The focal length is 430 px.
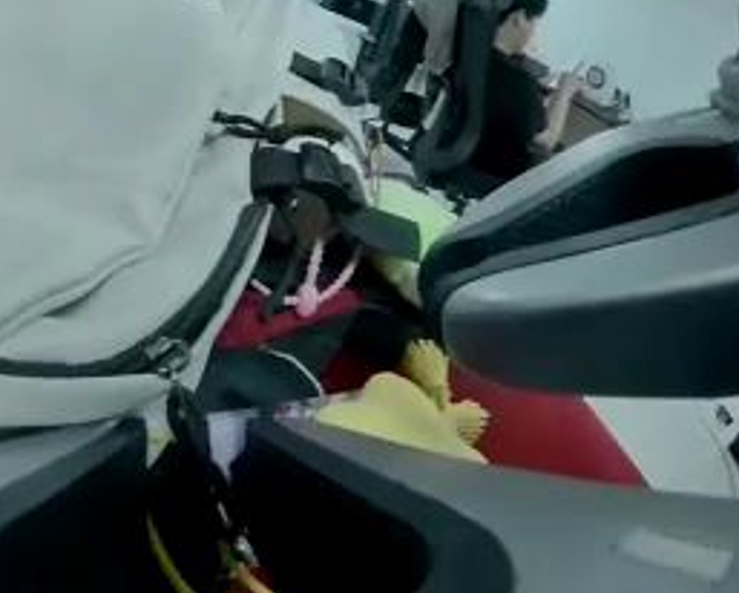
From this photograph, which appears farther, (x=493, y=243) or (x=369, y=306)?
(x=369, y=306)

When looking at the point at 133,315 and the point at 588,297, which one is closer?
the point at 588,297

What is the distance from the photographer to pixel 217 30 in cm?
20.2

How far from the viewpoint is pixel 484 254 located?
119 millimetres

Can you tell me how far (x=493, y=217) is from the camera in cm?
12.5

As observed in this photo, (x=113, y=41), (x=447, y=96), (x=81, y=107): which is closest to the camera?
(x=81, y=107)

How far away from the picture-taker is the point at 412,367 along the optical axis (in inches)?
8.58

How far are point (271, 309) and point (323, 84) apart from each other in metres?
0.149

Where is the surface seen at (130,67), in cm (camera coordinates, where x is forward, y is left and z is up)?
(16.9, 11.0, 11.1)

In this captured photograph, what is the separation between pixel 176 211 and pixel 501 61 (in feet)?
5.004

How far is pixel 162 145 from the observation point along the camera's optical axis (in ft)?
0.509

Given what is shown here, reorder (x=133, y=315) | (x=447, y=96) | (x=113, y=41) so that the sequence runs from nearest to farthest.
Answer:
(x=133, y=315) → (x=113, y=41) → (x=447, y=96)

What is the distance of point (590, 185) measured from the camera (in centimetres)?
12.2

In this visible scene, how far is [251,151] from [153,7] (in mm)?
126

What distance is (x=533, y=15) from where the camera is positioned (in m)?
1.355

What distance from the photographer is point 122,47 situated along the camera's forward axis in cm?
17.3

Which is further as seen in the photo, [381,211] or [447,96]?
[447,96]

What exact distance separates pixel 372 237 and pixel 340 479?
16.0 cm

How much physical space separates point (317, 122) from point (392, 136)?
246.4 centimetres

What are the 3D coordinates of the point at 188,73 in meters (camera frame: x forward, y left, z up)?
(0.177, 0.081, 0.107)

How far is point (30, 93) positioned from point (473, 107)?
1524 mm

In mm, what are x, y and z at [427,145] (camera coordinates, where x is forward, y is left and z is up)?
(1652, -237, 554)

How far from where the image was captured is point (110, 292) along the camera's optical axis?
0.117m
